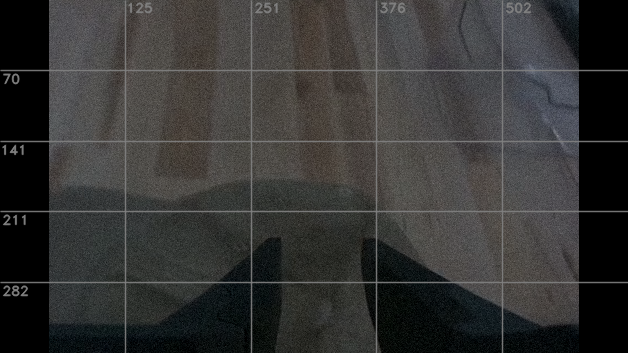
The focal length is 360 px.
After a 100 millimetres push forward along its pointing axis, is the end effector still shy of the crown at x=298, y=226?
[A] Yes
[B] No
[B] No
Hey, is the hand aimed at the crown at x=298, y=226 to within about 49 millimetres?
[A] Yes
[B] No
[A] Yes
